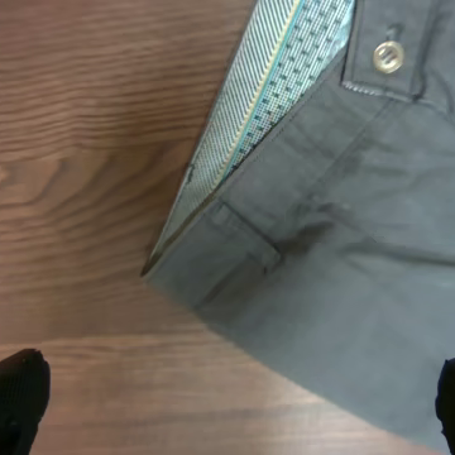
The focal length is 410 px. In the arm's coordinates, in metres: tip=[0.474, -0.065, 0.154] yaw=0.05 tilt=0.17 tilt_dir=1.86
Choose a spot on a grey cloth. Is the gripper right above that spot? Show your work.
Grey cloth: pixel (418, 235)
Going straight down, the gripper lands at: (255, 211)
Error right in the picture ≈ 0.100 m
Error up in the picture ≈ -0.015 m
Picture right, in the arm's axes = (cos(yaw), sin(yaw)) = (cos(0.05), sin(0.05)) = (0.999, 0.050)
Picture up, in the arm's axes = (-sin(yaw), cos(yaw)) = (-0.050, 0.999)
Move = error right × picture right + error up × picture up = 0.100 × (0.999, 0.050) + (-0.015) × (-0.050, 0.999) = (0.101, -0.010) m
Goal = tip + move = (0.474, -0.065) + (0.101, -0.010) = (0.575, -0.075) m
Length of the move = √(0.101² + (-0.010)²) = 0.101 m
Lined up (within 0.02 m)? 0.101 ≥ 0.02, so no
